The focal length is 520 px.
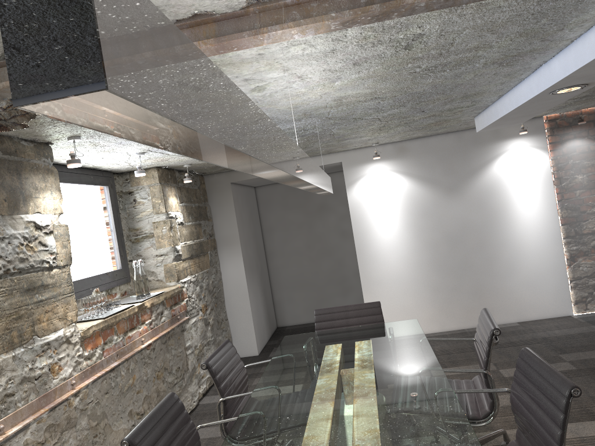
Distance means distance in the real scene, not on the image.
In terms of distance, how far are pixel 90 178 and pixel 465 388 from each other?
10.2 ft

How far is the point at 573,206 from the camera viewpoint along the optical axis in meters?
5.07

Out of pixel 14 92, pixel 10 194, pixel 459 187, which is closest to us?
pixel 14 92

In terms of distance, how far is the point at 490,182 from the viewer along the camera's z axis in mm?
5564

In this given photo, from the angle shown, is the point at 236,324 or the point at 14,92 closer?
the point at 14,92

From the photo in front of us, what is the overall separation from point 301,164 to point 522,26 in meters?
1.22

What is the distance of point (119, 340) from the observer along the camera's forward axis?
3.37 meters

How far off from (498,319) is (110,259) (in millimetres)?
4035

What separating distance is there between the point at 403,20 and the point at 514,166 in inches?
164

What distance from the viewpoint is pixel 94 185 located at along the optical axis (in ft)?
13.6

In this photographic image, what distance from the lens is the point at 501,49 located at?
246 centimetres

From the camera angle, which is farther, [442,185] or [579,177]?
[442,185]

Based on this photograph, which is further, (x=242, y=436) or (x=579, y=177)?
(x=579, y=177)

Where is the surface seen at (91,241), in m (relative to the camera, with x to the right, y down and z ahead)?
(-1.60, 0.14, 4.00)

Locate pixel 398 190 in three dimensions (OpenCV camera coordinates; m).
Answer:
(1.11, -0.36, 5.68)

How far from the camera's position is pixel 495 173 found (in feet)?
18.2

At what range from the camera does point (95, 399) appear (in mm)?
2991

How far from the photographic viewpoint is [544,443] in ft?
5.78

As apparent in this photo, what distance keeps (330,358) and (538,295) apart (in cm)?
361

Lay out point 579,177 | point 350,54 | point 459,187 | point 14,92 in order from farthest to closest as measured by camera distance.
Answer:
point 459,187
point 579,177
point 350,54
point 14,92

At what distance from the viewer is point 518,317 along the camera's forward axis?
558 cm

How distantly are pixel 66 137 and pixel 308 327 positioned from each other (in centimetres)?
473

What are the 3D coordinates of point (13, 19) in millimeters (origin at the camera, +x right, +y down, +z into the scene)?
(-205, -147, 371)
